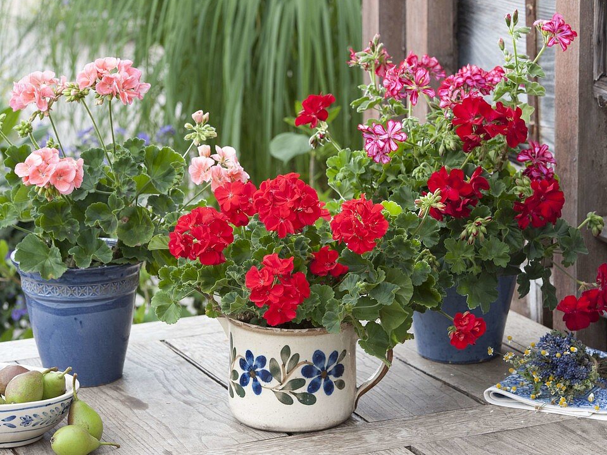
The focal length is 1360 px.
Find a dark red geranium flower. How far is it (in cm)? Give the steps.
Location: (288, 204)
Endpoints: (254, 197), (329, 213)
Apparent size = √((329 - 254)² + (213 - 197)²) = 77 px
True size ≈ 8.3 cm
Depth = focal length · true size / apparent size = 1360 · 8.3 / 77 = 146.6 cm
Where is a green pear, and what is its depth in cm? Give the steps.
Location: (85, 415)
Endpoints: (73, 373), (99, 438)
Apparent size = √((99 - 73)² + (438 - 373)²) = 70 px
True size ≈ 7.8 cm
Depth = focal length · true size / apparent size = 1360 · 7.8 / 70 = 151.5 cm
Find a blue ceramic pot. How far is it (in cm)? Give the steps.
Location: (83, 319)
Endpoints: (69, 269), (100, 383)
Apparent size = √((100 - 69)² + (383 - 269)²) = 118 px
True size ≈ 14.9 cm
Depth = focal length · true size / apparent size = 1360 · 14.9 / 118 = 171.7 cm
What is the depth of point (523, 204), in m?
1.660
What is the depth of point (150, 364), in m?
1.813
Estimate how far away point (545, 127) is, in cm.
198.6
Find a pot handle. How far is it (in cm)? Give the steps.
Location: (374, 378)
Endpoints: (354, 408), (392, 350)
Apparent size = √((392 - 354)² + (408 - 350)²) = 69 px
True size ≈ 8.2 cm
Depth = focal length · true size / apparent size = 1360 · 8.2 / 69 = 161.6 cm
